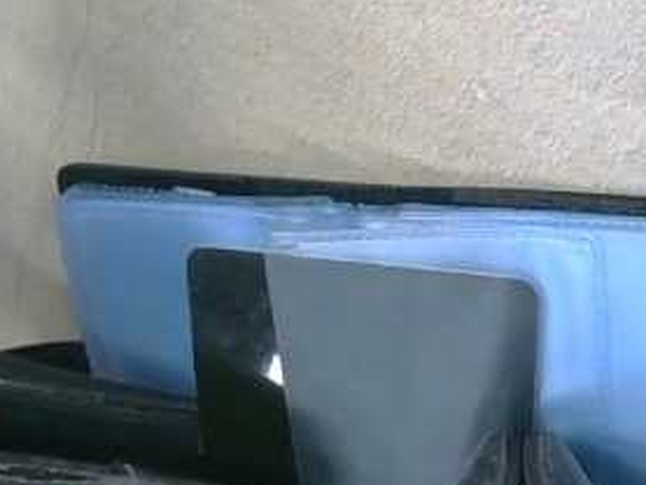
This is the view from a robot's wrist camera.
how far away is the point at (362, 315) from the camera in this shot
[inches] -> 6.2 inches
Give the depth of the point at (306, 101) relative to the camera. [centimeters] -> 17.1 centimeters
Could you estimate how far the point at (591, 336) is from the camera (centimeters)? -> 13.1 centimeters
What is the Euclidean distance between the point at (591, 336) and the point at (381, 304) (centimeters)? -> 3.6 centimeters
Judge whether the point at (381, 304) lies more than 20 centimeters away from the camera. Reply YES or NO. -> NO
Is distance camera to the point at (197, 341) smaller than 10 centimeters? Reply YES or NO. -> NO
